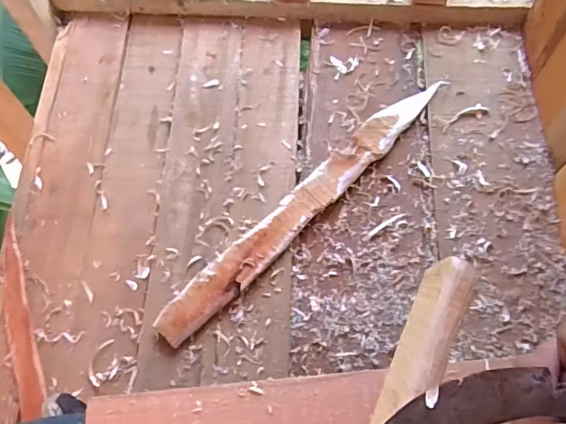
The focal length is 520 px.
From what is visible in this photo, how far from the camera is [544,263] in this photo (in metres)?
0.627

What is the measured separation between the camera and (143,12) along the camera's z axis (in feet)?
2.667

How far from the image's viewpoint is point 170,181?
702 mm

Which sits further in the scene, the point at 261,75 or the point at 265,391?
the point at 261,75

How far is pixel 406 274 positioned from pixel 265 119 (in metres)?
0.289

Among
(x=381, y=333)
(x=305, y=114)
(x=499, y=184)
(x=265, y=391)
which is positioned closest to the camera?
(x=265, y=391)

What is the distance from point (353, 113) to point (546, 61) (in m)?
0.266

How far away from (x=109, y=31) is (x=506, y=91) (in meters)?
0.597

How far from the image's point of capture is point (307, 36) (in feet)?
2.619

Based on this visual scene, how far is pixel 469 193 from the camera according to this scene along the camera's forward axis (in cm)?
66.8

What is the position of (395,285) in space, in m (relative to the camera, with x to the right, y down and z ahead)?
(0.137, 0.090, 0.630)

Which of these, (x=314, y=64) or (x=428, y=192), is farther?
(x=314, y=64)

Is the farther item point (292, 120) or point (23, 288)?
point (292, 120)

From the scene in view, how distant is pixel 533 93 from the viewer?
727mm

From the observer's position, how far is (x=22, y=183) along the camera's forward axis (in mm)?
701

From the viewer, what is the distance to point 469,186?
671 millimetres

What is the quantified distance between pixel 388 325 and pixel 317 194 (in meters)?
0.184

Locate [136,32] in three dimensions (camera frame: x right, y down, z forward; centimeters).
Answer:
(-22.3, -27.4, 80.0)

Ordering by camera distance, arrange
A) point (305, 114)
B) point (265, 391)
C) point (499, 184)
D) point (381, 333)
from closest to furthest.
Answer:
point (265, 391)
point (381, 333)
point (499, 184)
point (305, 114)

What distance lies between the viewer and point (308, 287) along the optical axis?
0.638m

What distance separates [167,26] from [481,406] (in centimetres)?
74.7

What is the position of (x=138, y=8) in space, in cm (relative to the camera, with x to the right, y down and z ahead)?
(-22.3, -31.4, 80.9)

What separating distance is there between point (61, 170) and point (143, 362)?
0.953 feet
